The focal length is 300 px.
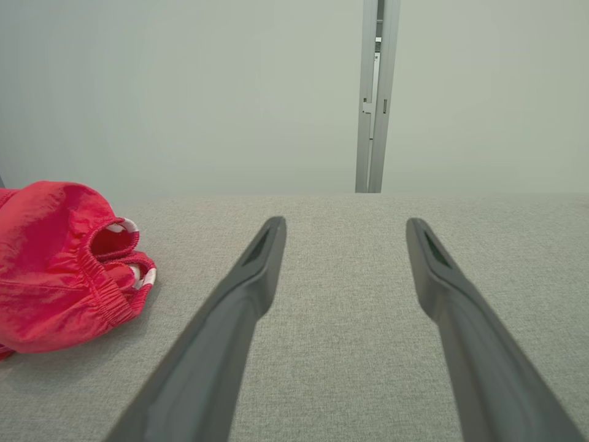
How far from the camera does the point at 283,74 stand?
73.5cm

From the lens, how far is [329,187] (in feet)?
2.843

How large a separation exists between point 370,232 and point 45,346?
0.333 meters

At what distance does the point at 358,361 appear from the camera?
24.3 centimetres

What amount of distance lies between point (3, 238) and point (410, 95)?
2.593 feet

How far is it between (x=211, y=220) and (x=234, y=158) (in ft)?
1.381

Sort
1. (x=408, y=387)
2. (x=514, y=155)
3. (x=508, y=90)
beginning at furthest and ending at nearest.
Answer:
(x=514, y=155)
(x=508, y=90)
(x=408, y=387)

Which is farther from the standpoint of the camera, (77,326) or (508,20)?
(508,20)

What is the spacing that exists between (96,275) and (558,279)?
46.2cm

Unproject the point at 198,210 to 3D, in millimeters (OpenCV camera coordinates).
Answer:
(-150, -17, 497)

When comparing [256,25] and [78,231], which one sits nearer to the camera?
[78,231]

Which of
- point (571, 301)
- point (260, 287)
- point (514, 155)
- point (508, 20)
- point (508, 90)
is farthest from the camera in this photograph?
point (514, 155)

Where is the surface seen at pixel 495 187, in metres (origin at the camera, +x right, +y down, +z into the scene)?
(0.608, -0.101, 0.834)

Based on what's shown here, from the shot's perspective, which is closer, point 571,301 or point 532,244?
point 571,301

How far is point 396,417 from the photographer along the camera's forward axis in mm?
208

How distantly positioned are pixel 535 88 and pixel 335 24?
55.6 centimetres

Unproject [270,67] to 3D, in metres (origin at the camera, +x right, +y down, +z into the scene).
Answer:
(-0.059, -0.376, 0.731)

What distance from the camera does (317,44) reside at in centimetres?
69.8

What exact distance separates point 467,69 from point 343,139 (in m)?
0.359

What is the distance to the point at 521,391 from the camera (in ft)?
0.172

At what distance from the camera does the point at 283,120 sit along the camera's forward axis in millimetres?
786

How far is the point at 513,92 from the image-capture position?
27.87 inches

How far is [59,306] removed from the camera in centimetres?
24.8
